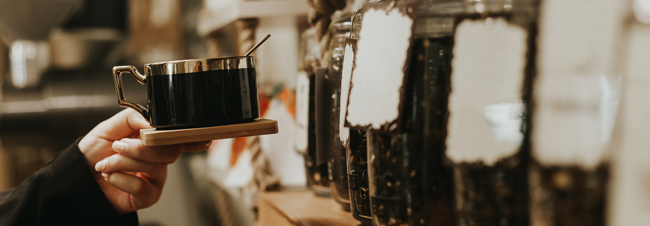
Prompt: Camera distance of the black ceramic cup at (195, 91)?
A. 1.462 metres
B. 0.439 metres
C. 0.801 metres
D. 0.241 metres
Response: B.

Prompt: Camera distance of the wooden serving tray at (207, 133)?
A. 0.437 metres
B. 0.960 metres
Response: A.

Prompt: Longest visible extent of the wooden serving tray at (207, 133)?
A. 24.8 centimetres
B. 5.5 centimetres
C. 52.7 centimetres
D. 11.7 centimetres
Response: D.

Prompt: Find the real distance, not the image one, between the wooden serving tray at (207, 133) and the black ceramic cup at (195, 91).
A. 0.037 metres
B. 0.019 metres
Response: A.

